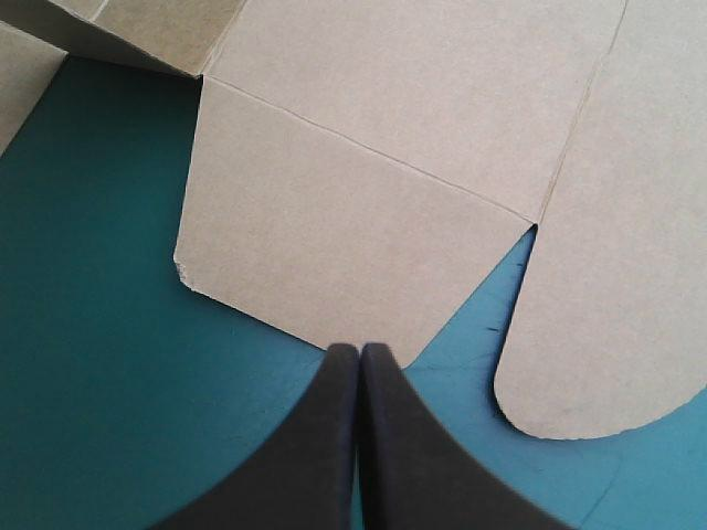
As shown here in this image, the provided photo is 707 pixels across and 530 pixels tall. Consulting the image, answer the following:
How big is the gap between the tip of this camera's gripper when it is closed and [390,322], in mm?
131

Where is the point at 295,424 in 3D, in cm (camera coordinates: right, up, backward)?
(-0.9, -2.9, -8.5)

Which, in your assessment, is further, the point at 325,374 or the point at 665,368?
the point at 665,368

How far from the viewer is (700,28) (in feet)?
0.97

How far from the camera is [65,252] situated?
0.27 m

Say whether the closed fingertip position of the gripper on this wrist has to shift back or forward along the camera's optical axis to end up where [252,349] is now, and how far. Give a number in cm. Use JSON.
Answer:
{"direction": "forward", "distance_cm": 12.9}

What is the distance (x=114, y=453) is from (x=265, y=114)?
17.3 cm

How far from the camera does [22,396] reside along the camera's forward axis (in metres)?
0.25

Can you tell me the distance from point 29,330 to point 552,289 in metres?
0.24

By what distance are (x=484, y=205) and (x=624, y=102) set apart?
0.309 feet

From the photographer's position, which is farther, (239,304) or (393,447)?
(239,304)

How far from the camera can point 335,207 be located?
0.27 meters

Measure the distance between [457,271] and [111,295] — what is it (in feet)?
0.54

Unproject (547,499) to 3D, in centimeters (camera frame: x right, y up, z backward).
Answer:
(8.2, -11.0, -23.3)

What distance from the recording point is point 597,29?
0.29 metres

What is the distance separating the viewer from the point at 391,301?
0.836 feet

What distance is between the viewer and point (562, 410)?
0.24m

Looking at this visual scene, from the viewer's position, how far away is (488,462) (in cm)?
23.7

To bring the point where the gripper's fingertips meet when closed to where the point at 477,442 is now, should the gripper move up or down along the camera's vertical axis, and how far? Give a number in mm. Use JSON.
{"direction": "down", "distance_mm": 57}

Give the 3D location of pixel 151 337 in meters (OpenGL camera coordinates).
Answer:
(-0.093, -0.045, -0.254)

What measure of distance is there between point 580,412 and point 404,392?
0.586 ft

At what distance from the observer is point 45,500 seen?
23.5 centimetres

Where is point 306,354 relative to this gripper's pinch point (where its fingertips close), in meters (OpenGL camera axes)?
(-0.022, -0.021, -0.128)

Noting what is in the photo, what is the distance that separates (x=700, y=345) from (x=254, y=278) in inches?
8.13
